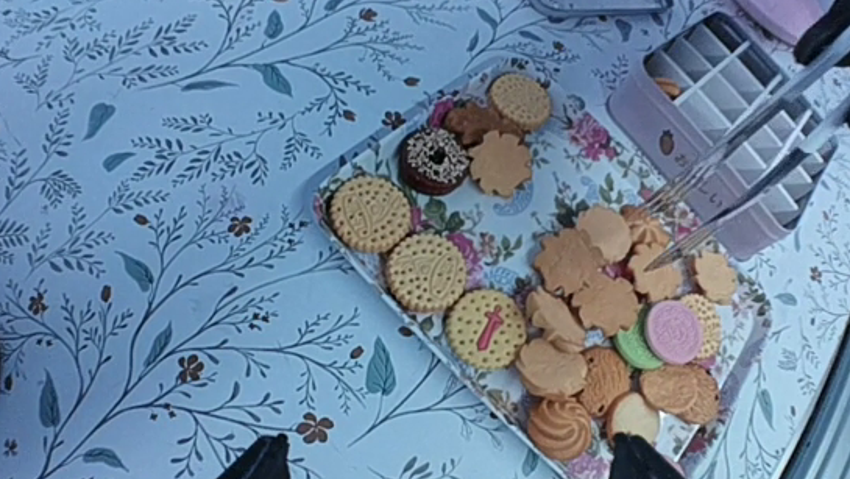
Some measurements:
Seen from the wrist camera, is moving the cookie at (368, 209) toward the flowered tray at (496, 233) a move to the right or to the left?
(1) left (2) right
2
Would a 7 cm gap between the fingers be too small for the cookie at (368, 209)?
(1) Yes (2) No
2
